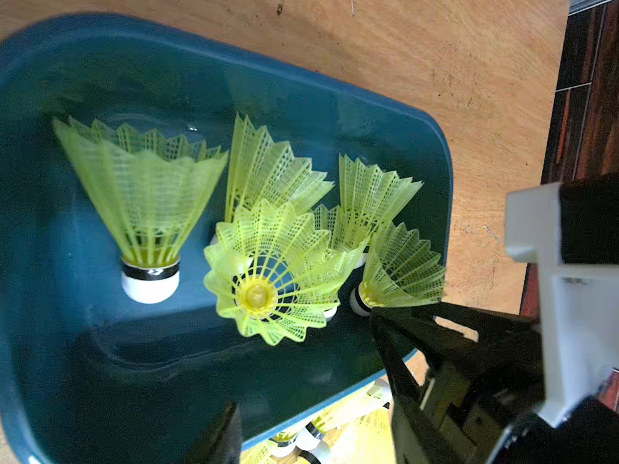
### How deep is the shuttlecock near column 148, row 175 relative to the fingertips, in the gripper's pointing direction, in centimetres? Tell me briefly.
5.2cm.

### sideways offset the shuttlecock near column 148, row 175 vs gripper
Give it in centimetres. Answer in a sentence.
That's 6.5cm to the left.

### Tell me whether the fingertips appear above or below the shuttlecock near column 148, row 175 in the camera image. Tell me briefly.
The fingertips appear below the shuttlecock near column 148, row 175 in the camera image.

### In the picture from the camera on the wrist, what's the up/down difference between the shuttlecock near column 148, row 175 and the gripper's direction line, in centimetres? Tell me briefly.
6.3cm up.

